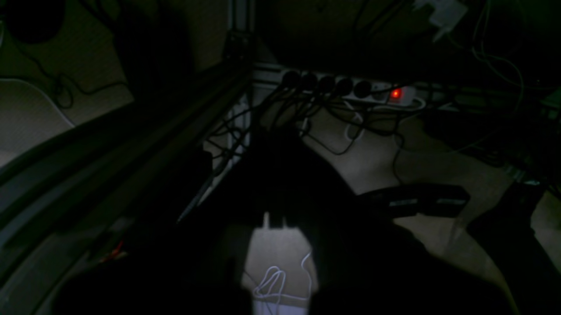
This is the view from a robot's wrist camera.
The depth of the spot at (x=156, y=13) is 0.567 metres.
